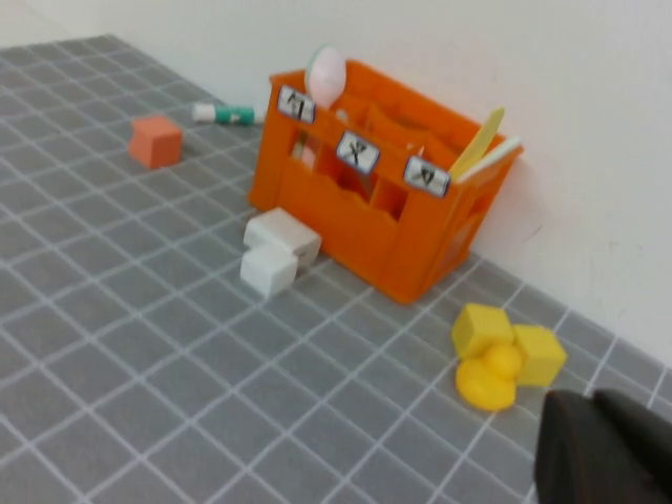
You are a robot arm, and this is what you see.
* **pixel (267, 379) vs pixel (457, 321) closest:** pixel (267, 379)
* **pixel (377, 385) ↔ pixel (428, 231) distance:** 13.1 cm
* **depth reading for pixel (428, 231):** 51.7 cm
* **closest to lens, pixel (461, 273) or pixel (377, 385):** pixel (377, 385)
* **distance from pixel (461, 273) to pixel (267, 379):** 26.0 cm
